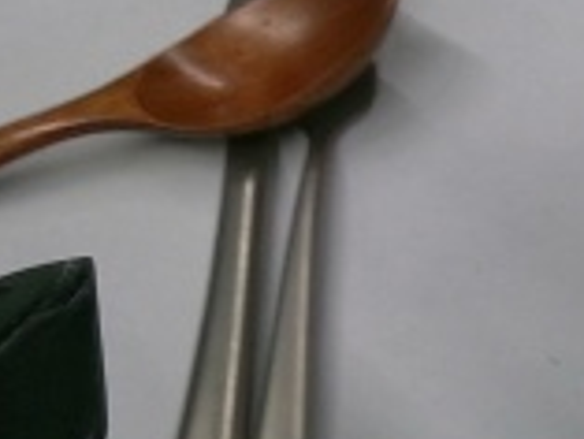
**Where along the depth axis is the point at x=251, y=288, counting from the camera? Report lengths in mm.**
It's 165 mm away.

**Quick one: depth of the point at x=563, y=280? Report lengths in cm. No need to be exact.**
The point at x=563, y=280 sits about 15 cm away.

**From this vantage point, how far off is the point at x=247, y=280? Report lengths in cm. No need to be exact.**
Roughly 17 cm.

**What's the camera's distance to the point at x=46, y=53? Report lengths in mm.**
It's roughly 240 mm from the lens.

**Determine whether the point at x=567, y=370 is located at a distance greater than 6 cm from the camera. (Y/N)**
Y

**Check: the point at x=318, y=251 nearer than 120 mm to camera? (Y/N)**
N

